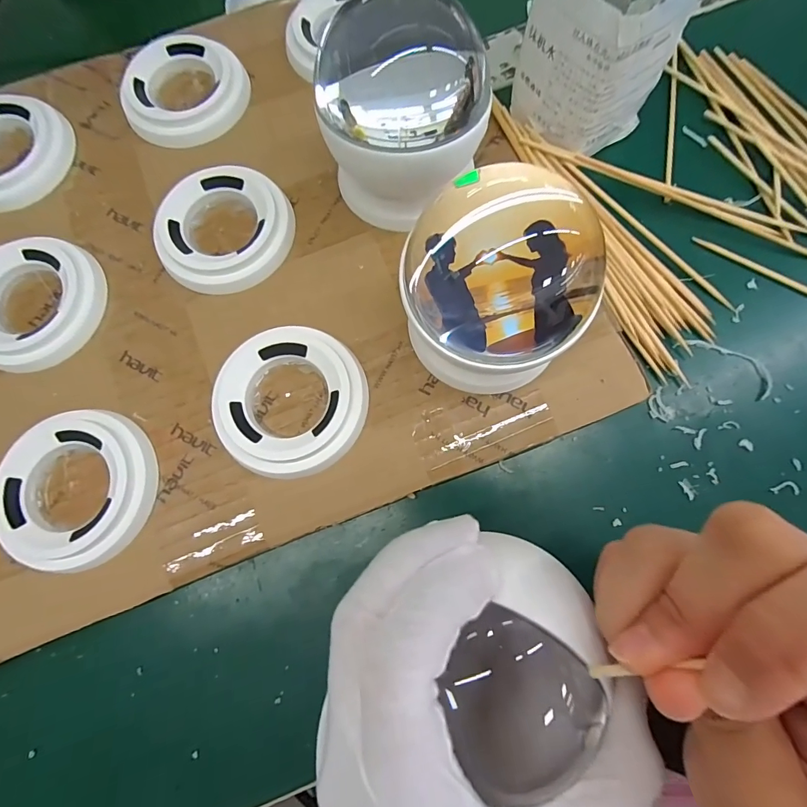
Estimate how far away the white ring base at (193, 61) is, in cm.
24.6
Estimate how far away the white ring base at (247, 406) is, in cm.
19.9
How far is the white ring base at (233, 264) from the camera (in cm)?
22.3
